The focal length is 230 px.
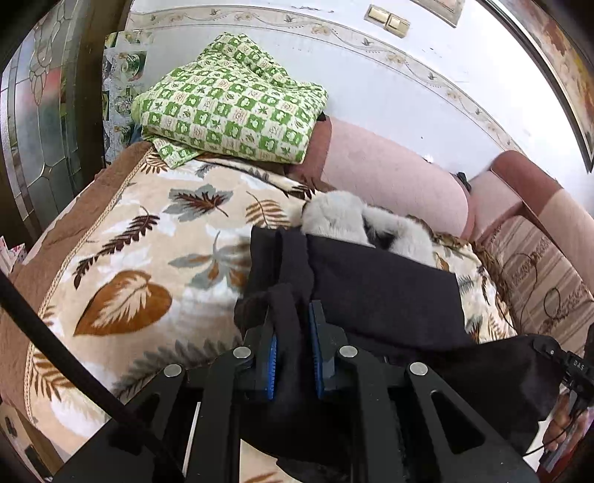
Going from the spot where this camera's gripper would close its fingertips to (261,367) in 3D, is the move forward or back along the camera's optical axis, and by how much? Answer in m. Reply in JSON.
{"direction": "back", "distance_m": 0.058}

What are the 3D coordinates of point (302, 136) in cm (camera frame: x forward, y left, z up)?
(49.9, -1.6, 26.4)

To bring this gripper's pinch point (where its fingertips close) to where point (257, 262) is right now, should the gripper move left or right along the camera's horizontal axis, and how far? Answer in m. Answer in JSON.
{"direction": "left", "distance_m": 0.055}

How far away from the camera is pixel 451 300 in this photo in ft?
1.24

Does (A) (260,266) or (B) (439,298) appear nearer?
(A) (260,266)

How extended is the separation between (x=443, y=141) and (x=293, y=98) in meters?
0.73

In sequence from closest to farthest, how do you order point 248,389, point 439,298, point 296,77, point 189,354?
point 248,389 → point 189,354 → point 439,298 → point 296,77

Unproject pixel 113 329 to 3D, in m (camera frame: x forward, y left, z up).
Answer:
(0.222, 0.248, -0.111)

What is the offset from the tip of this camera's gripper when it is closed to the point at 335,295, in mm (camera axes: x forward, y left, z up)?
(165, -53, -28)

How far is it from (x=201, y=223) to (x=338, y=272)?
286 mm

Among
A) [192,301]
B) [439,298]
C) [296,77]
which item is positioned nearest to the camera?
[192,301]

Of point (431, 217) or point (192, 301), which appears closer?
point (192, 301)

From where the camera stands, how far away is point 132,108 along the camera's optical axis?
467 millimetres

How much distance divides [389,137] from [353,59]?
35.9cm

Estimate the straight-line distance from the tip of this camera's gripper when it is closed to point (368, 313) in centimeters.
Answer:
20.4

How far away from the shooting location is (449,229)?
28.37 inches

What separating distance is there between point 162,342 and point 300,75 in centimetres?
89.3

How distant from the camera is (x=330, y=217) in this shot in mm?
429

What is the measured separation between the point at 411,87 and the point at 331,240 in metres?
0.80

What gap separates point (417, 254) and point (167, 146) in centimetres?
68.9

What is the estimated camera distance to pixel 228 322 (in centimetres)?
30.5

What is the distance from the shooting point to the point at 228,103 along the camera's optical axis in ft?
1.51

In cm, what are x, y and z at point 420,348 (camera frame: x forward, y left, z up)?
(30.1, -20.1, -16.0)

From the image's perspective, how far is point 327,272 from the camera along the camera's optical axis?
320mm

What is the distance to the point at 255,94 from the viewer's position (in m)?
0.47

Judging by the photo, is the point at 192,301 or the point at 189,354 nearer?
the point at 189,354

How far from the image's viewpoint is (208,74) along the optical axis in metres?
0.47
